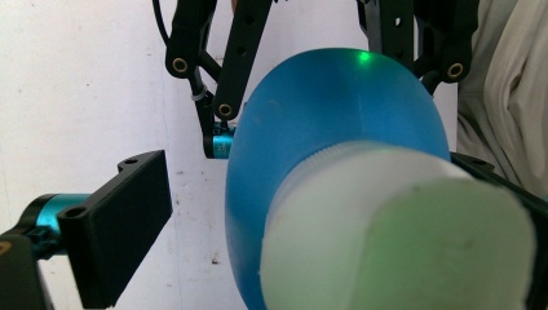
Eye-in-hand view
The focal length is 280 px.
**Question:** Could you estimate how far the spot at (31, 233) is from the camera?
**Answer:** That's 68mm.

**Question:** Compare the depth of the spot at (487, 110) and the spot at (266, 169). Which is farther?
**Answer:** It's the spot at (487, 110).

**Question:** Roughly how far is the spot at (266, 169) from the spot at (396, 56) in the actual scene?
**Answer:** The distance is about 51mm.

**Question:** Tell me how far into the scene the spot at (459, 123) sits, measured from the camera.
**Answer:** 427mm or so.

**Question:** For this image, determine the depth of the spot at (13, 119).
**Answer:** Roughly 291mm.

**Question:** which is nearer, the spot at (113, 71) or the spot at (396, 56)
**Answer:** The closer one is the spot at (396, 56).

**Question:** Could you work out the distance between the spot at (459, 123) and the spot at (31, 233)?
**Answer:** The distance is about 501mm.

